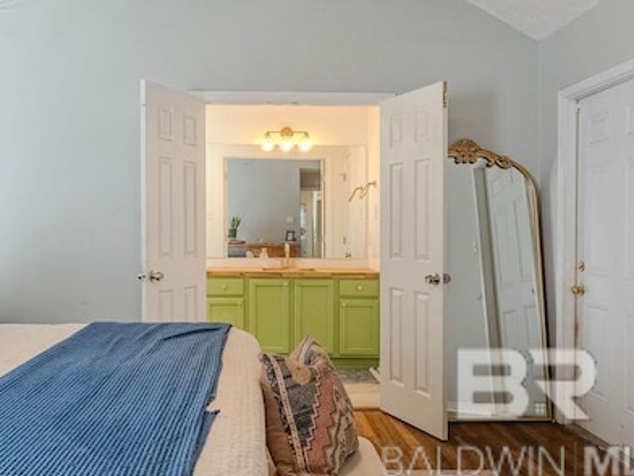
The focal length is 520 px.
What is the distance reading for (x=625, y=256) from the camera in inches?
121

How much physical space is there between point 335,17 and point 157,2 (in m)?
1.19

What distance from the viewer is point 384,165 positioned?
361 cm

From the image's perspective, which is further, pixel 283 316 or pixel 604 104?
pixel 283 316

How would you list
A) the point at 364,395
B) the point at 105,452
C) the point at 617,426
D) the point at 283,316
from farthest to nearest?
the point at 283,316, the point at 364,395, the point at 617,426, the point at 105,452

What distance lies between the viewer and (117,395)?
141 centimetres

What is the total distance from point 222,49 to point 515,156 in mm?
2099

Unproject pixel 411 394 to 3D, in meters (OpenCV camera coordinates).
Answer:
(0.58, 0.98, 3.43)

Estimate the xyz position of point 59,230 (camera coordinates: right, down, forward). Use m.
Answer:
(-1.72, -0.05, 3.33)

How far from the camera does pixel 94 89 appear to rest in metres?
3.32

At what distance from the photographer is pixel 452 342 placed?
145 inches

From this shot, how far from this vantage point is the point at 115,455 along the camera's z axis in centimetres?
106

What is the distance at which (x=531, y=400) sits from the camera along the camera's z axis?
3625mm

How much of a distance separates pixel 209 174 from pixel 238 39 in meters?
1.82

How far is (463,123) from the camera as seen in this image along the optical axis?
3.64m

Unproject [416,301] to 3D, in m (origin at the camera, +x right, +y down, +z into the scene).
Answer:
(0.61, 0.40, 3.40)

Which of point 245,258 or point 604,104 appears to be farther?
point 245,258

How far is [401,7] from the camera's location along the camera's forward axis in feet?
11.6

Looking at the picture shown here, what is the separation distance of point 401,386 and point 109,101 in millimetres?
2681

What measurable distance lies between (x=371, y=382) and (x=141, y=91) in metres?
2.75

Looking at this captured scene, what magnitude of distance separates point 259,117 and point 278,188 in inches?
28.1

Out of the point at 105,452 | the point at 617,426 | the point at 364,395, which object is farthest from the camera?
the point at 364,395

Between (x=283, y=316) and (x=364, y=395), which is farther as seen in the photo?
(x=283, y=316)
